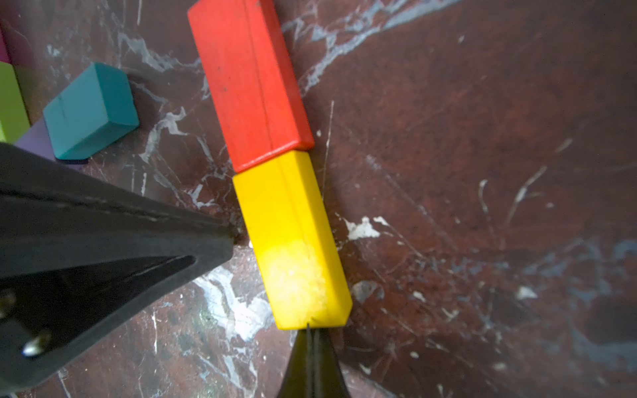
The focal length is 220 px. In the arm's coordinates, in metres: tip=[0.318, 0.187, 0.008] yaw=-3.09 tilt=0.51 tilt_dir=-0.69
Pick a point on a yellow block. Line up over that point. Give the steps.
Yellow block: pixel (277, 188)
Spot straight below the gripper: (315, 323)
Offset right in the picture ≈ -0.008 m
Offset up in the picture ≈ 0.055 m
Picture right, in the arm's axes = (cos(yaw), sin(yaw)) = (cos(-3.09), sin(-3.09)) = (-0.999, -0.052)
Picture up, in the arm's axes = (-sin(yaw), cos(yaw)) = (0.052, -0.999)
Move = offset right · picture right + offset up · picture up = -0.008 · (-0.999, -0.052) + 0.055 · (0.052, -0.999) = (0.011, -0.055) m
Goal = tip + move = (0.318, 0.187) + (0.011, -0.055) = (0.329, 0.132) m
Distance to move = √(0.011² + (-0.055)²) = 0.056 m
Lined up before the move (within 0.02 m)? 0.056 ≥ 0.02, so no
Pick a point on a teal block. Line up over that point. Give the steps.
Teal block: pixel (91, 113)
Spot straight below the gripper: (315, 323)
Offset right in the picture ≈ -0.117 m
Offset up in the picture ≈ 0.088 m
Picture right, in the arm's axes = (cos(yaw), sin(yaw)) = (cos(-3.09), sin(-3.09)) = (-0.999, -0.052)
Picture up, in the arm's axes = (-sin(yaw), cos(yaw)) = (0.052, -0.999)
Move = offset right · picture right + offset up · picture up = -0.117 · (-0.999, -0.052) + 0.088 · (0.052, -0.999) = (0.121, -0.082) m
Goal = tip + move = (0.318, 0.187) + (0.121, -0.082) = (0.439, 0.105) m
Distance to move = √(0.121² + (-0.082)²) = 0.146 m
Lined up before the move (within 0.02 m)? 0.146 ≥ 0.02, so no
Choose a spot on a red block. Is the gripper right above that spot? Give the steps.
Red block: pixel (235, 28)
Spot straight below the gripper: (315, 323)
Offset right in the picture ≈ -0.023 m
Offset up in the picture ≈ 0.107 m
Picture right, in the arm's axes = (cos(yaw), sin(yaw)) = (cos(-3.09), sin(-3.09)) = (-0.999, -0.052)
Picture up, in the arm's axes = (-sin(yaw), cos(yaw)) = (0.052, -0.999)
Move = offset right · picture right + offset up · picture up = -0.023 · (-0.999, -0.052) + 0.107 · (0.052, -0.999) = (0.029, -0.106) m
Goal = tip + move = (0.318, 0.187) + (0.029, -0.106) = (0.347, 0.081) m
Distance to move = √(0.029² + (-0.106)²) = 0.110 m
Lined up (within 0.02 m)? 0.110 ≥ 0.02, so no
